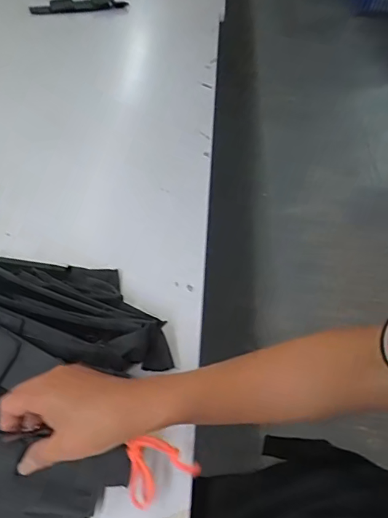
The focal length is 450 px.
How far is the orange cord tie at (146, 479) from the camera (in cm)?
36.4
